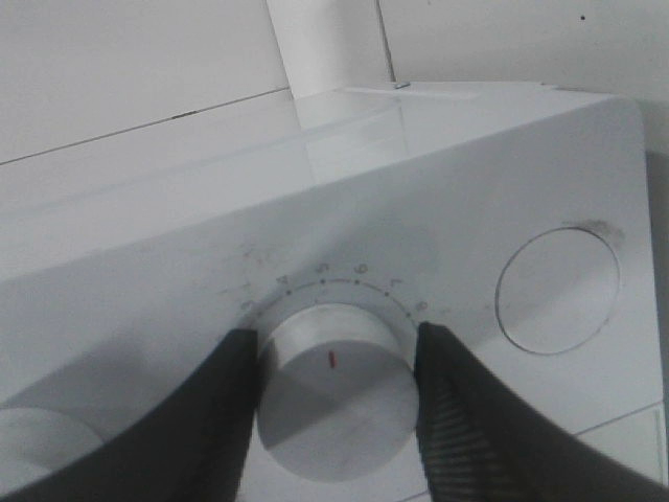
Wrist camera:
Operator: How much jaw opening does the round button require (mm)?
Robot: 35 mm
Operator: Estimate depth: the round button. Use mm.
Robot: 137 mm
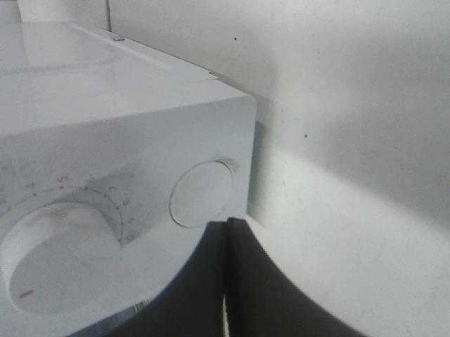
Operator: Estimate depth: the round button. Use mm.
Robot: 162 mm
